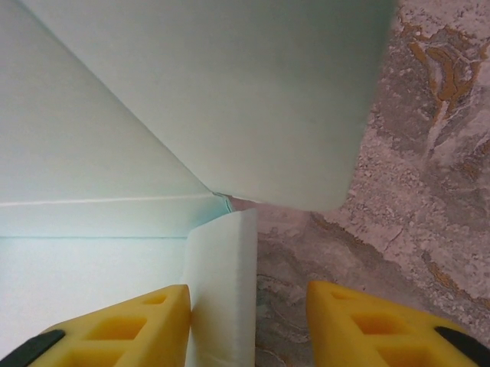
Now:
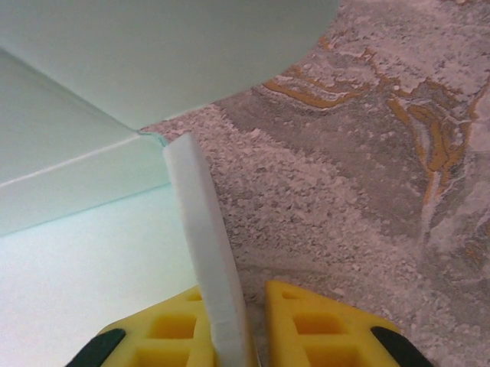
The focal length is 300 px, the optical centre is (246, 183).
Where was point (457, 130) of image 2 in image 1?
[467, 68]
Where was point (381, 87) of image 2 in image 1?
[405, 33]
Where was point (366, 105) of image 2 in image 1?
[390, 47]
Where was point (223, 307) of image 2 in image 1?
moved
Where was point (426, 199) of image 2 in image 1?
[433, 123]
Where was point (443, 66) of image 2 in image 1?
[462, 15]
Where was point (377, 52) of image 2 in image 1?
[405, 5]
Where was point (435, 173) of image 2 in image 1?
[443, 102]
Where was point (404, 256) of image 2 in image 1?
[409, 167]
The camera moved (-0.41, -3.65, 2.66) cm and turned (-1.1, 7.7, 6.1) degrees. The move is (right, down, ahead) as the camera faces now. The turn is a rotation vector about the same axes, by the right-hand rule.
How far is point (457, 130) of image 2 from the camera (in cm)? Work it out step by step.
In image 1: (467, 68)
Lens distortion: small
Corrected for the turn = (467, 68) rotated by (1.1, -7.7, -6.1) degrees = (399, 52)
Disparity in y = 52 − 130 = -78 px
Pixels from centre = 52 − 183 = -131 px
Depth = (focal length × move down − pixels from centre × move ahead) / disparity = (300 × (-3.65) − (-131) × 2.66) / (-78) = (-1095 − (-348.46)) / (-78) = -746.54 / (-78) = 9.6 cm
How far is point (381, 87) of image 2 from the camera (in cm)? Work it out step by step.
In image 1: (405, 33)
Lens distortion: small
Corrected for the turn = (405, 33) rotated by (1.1, -7.7, -6.1) degrees = (342, 21)
Disparity in y = 21 − 87 = -66 px
Pixels from centre = 21 − 183 = -162 px
Depth = (focal length × move down − pixels from centre × move ahead) / disparity = (300 × (-3.65) − (-162) × 2.66) / (-66) = (-1095 − (-430.92)) / (-66) = -664.08 / (-66) = 10.1 cm
